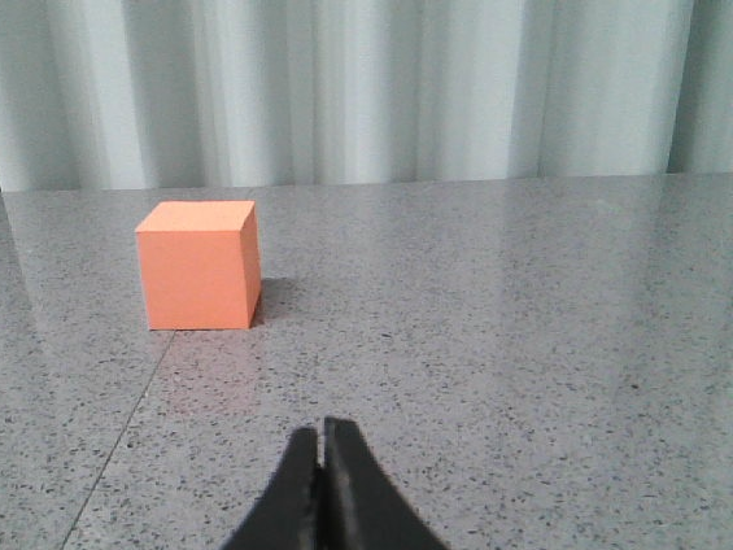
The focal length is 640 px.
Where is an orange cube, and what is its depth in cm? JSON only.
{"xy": [199, 263], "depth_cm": 36.5}
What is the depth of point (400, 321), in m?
0.382
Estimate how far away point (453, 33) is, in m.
0.669
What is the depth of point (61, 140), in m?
0.715
